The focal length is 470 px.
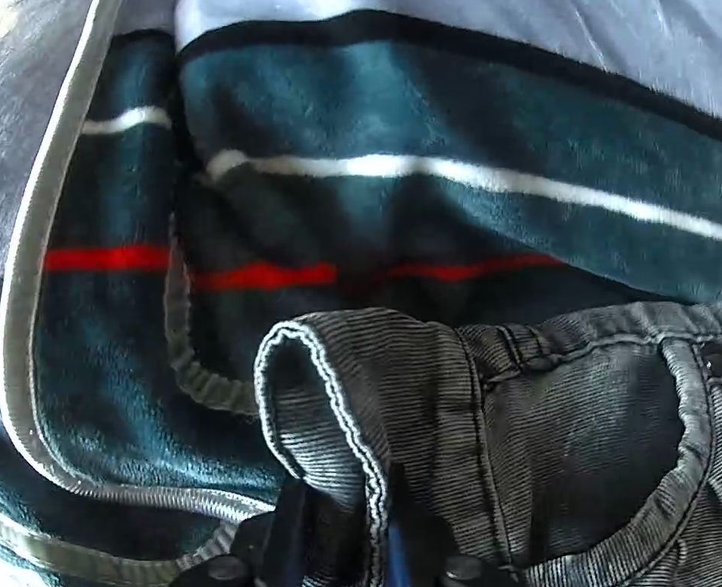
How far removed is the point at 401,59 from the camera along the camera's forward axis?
106 mm

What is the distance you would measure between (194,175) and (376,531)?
9.5 cm

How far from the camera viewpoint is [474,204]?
0.118m

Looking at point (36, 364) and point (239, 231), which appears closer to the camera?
point (36, 364)

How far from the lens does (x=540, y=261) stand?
5.37 inches

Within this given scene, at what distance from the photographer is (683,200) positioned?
0.122 meters

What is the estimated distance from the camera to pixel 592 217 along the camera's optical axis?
0.123 meters

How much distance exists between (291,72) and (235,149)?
2.4 cm

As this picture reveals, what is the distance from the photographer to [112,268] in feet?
0.308

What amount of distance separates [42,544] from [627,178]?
19.4 cm

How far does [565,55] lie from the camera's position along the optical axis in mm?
112

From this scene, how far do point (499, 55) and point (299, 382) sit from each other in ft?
0.324

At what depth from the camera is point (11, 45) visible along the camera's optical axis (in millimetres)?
102

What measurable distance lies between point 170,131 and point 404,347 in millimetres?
79

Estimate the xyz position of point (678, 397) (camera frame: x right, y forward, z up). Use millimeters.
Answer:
(101, 119, -29)

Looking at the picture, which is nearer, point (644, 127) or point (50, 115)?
point (50, 115)

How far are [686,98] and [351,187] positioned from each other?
0.382 ft

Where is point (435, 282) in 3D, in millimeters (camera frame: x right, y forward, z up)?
(21, 131, 3)

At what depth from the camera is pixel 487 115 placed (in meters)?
0.112

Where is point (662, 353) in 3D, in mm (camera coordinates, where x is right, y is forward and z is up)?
(98, 127, -16)
